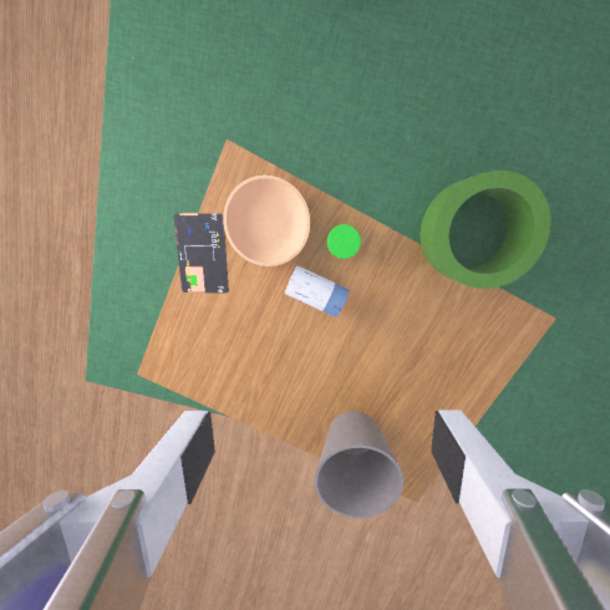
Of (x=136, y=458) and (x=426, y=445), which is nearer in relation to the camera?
(x=426, y=445)

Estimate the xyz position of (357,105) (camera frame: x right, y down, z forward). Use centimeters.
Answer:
(5.3, -19.3, 32.6)

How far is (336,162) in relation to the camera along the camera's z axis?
0.339m

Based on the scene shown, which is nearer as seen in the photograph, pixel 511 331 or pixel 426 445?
pixel 511 331

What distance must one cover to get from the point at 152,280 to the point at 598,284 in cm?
49.3

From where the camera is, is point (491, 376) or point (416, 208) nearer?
point (416, 208)

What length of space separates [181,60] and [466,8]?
26.6 centimetres

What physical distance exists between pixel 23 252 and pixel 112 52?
54.94 inches

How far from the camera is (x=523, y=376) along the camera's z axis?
1.225 ft

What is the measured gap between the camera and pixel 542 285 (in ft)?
1.141

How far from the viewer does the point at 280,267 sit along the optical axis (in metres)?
0.368

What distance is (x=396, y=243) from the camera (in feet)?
1.152

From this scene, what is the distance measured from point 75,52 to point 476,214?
1480mm

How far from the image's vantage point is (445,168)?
33.1 cm

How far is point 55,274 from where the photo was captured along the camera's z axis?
1389 millimetres

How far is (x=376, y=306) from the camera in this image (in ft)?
1.210

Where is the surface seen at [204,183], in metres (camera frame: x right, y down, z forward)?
(-0.102, -0.126, 0.356)

